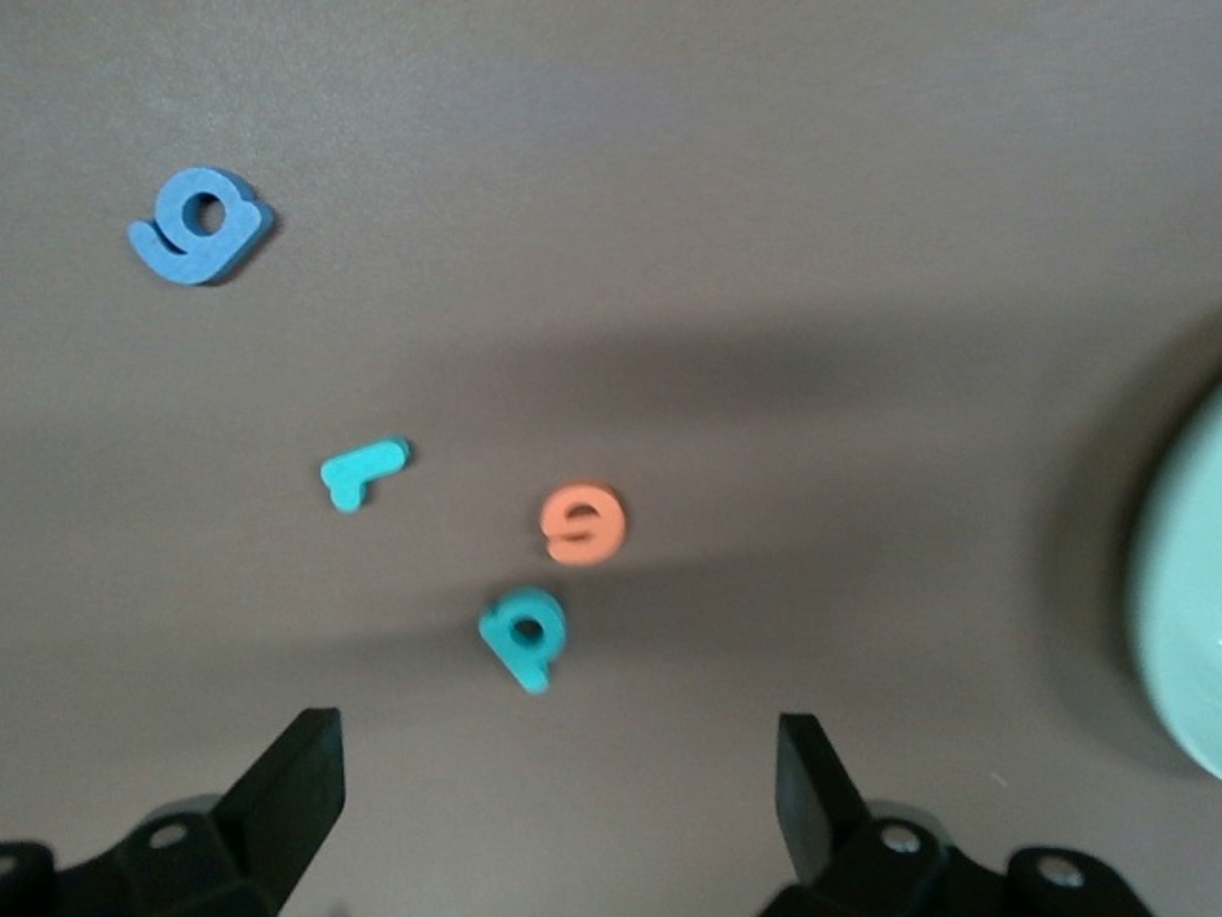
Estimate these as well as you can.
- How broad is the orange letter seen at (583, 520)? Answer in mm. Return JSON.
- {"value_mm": 26}
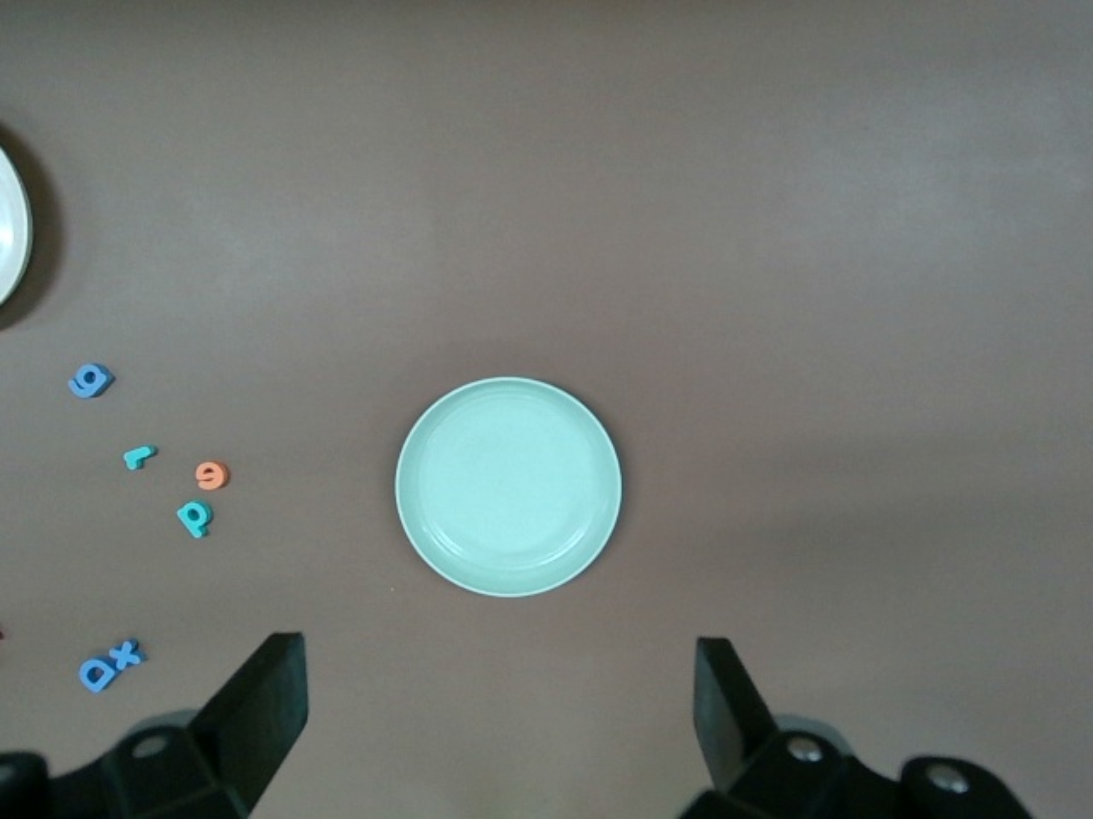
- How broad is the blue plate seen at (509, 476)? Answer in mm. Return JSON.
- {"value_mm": 197}
